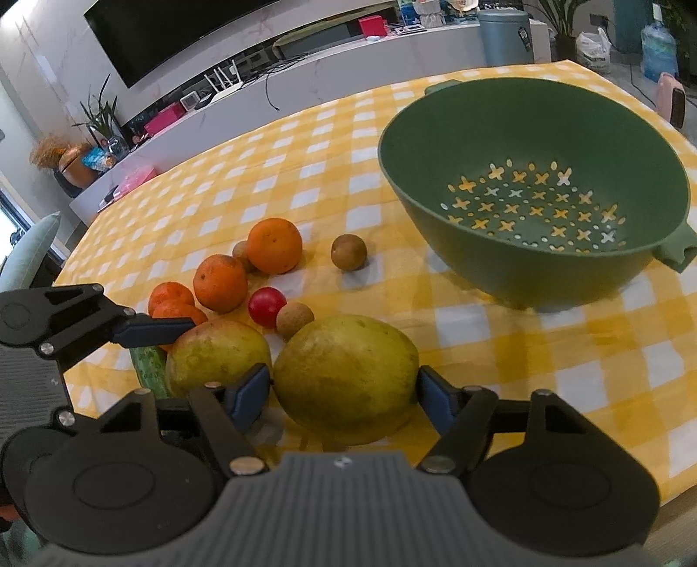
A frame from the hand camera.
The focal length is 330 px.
A gripper closing on the small brown kiwi seen at 349,253 needs an opening of about 1.0 inches.
In camera coordinates, the cucumber seen at 148,361 has a depth of 8.1 inches.
